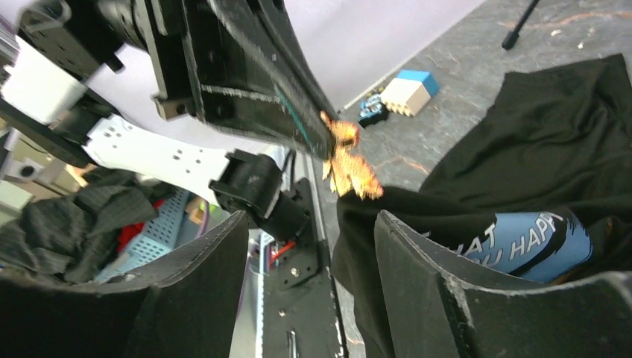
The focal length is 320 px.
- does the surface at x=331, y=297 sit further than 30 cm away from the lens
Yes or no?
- Yes
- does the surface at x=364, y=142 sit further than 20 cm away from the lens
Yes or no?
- Yes
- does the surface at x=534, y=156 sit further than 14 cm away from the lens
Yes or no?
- Yes
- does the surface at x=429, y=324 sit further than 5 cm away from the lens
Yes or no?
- Yes
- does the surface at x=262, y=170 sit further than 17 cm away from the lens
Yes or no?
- Yes
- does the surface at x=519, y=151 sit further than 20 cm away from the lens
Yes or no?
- Yes
